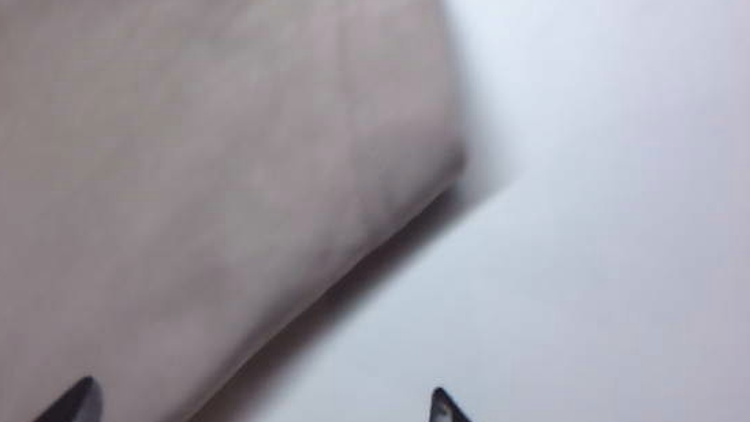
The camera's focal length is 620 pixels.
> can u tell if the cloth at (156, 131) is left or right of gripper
left
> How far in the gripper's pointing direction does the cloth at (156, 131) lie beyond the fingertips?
about 10.5 cm
